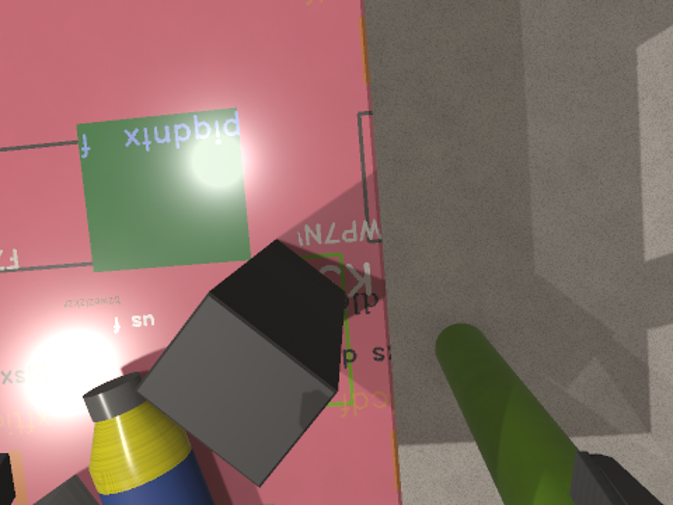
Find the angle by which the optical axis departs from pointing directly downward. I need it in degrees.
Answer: 6
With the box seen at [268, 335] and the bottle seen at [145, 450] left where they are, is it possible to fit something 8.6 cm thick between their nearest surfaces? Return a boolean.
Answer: false
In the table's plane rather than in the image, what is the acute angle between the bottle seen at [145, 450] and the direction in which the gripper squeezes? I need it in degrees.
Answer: 69
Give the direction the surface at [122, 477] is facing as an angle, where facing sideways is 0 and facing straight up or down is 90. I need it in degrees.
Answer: 88
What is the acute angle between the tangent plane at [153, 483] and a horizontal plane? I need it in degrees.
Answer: 27
